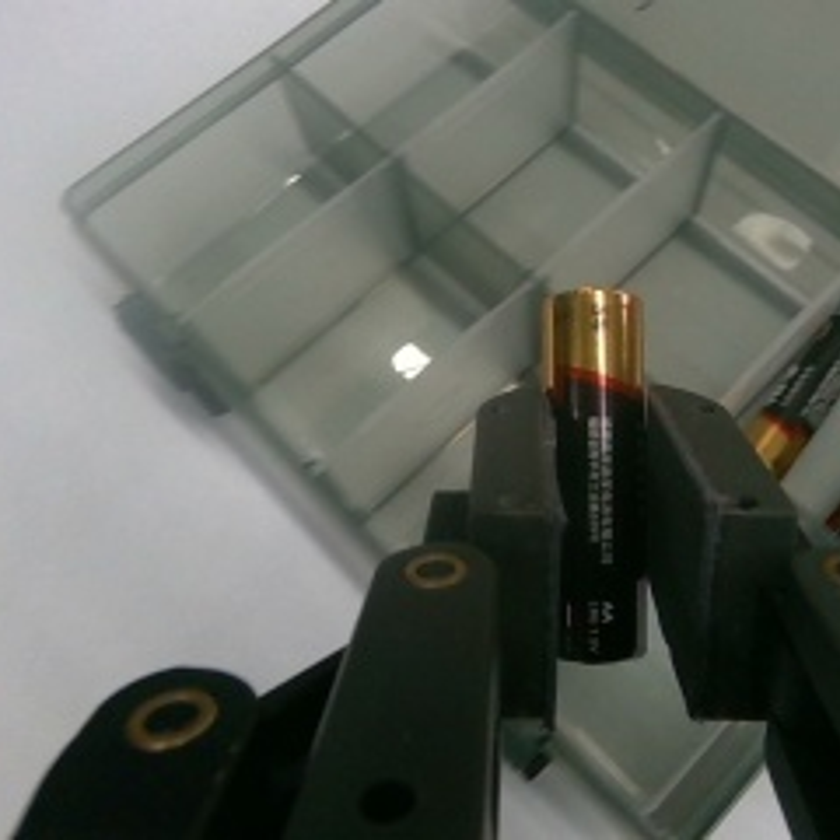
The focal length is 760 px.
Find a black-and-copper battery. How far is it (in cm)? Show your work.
Position in the image: (593, 316)
Endpoints: (591, 288), (605, 659)
Size in the image = sqrt((605 - 591)^2 + (659 - 288)^2) = 371 px
True size: about 4.6 cm
Depth = focal length * true size / size in the image = 760 * 4.6 / 371 = 9.4 cm
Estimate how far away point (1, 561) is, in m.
0.193
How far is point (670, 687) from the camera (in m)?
0.176
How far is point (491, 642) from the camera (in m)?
0.061
